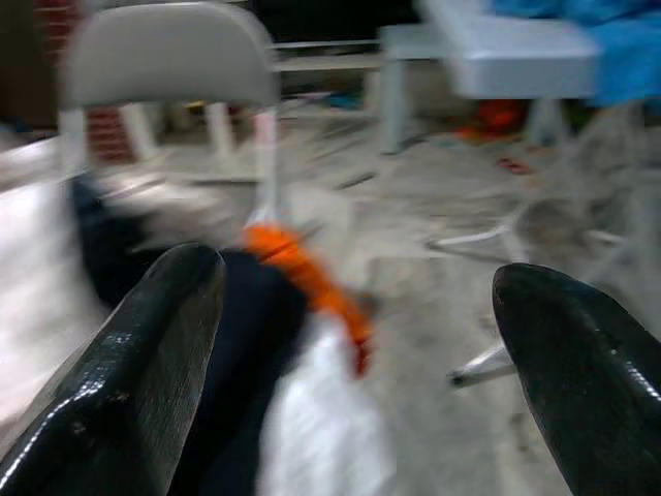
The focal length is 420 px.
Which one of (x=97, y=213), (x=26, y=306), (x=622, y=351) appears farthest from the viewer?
(x=97, y=213)

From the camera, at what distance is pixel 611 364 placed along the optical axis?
6.2cm

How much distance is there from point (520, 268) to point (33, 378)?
19.1 cm

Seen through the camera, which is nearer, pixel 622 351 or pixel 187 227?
pixel 622 351

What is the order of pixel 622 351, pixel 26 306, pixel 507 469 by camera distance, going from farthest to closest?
1. pixel 507 469
2. pixel 26 306
3. pixel 622 351

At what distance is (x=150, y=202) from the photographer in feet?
0.930

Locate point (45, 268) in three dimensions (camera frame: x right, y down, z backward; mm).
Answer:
(-147, 11, -213)

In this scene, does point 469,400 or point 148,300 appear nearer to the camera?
point 148,300

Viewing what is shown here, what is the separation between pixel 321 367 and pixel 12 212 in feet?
0.666

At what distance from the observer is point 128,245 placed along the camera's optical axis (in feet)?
0.849

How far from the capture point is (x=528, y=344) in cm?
8.5

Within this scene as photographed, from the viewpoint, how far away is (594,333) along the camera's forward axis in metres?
0.066

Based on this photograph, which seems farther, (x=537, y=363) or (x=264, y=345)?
(x=264, y=345)

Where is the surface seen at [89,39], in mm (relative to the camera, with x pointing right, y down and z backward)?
(-492, -422, -842)

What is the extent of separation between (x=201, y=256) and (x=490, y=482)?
910 millimetres

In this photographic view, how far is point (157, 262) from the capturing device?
0.087 m

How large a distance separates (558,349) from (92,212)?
0.250 meters

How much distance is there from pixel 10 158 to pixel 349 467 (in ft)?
0.880

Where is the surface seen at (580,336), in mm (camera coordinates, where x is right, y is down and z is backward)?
(41, 15, -68)

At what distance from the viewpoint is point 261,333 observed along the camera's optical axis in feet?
0.862

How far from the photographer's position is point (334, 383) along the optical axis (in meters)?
0.273

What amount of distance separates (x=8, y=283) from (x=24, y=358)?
0.165 ft

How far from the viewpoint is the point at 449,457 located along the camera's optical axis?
0.842 metres
